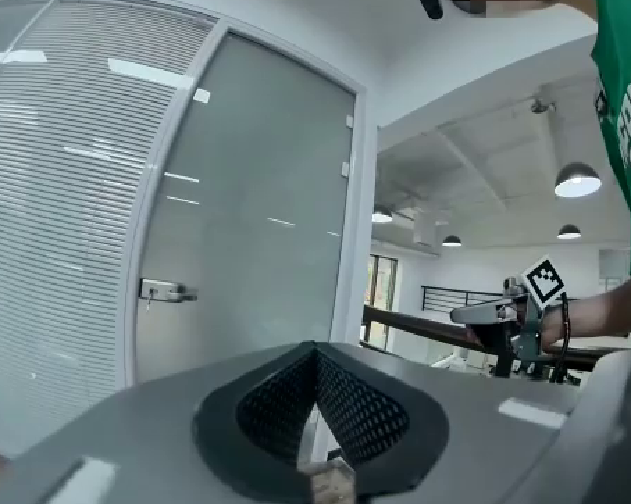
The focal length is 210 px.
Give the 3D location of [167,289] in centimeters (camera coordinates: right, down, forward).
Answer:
(-52.8, 13.9, 65.6)

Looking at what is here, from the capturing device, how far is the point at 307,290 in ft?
3.108

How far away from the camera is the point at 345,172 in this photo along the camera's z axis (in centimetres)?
104.3

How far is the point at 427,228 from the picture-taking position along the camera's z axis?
3751 mm

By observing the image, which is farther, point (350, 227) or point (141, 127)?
point (350, 227)

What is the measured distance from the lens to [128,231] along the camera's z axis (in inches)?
21.89

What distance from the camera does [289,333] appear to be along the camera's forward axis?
0.905m

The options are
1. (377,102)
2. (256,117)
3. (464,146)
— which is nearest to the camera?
(256,117)

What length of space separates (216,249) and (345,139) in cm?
86.4

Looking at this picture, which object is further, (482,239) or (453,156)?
(482,239)

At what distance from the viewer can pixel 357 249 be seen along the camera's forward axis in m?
1.026

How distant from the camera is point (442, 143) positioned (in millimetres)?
2737

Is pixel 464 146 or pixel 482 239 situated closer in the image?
pixel 464 146

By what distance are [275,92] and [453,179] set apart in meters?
4.158

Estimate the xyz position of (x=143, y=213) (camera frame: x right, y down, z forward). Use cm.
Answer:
(-57.5, -12.5, 57.9)

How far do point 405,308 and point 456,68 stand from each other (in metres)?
6.135

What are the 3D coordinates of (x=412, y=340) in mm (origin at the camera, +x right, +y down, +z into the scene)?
(2894, 2704, 5750)

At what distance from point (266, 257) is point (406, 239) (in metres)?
5.348

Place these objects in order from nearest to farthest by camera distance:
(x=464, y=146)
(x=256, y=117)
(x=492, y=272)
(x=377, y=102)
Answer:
(x=256, y=117)
(x=377, y=102)
(x=464, y=146)
(x=492, y=272)

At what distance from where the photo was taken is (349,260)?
1.023 m

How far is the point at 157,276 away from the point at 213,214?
0.307 m

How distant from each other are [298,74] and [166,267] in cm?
111.2

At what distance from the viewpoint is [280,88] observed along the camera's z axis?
2.777 ft
